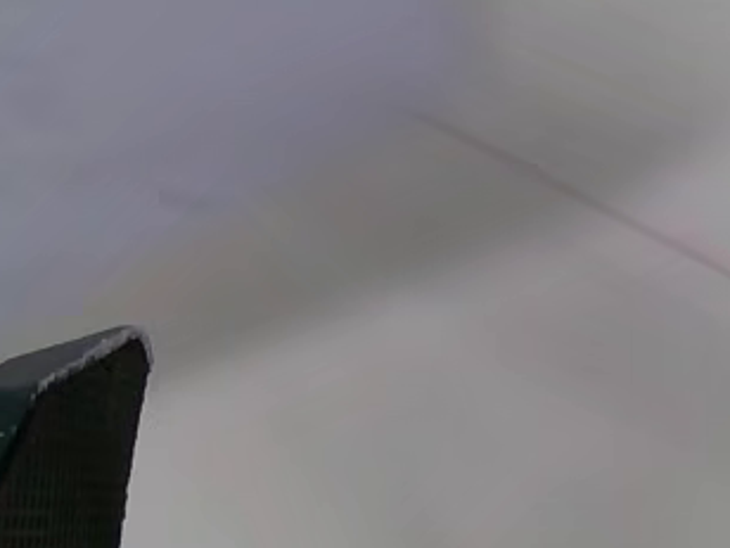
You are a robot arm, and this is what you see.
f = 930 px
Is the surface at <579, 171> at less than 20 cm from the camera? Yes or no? no
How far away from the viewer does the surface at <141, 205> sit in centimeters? Around 25.2 cm.
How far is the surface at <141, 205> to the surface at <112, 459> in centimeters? Around 17.1 cm, point to point.
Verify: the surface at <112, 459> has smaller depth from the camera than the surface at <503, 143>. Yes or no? yes
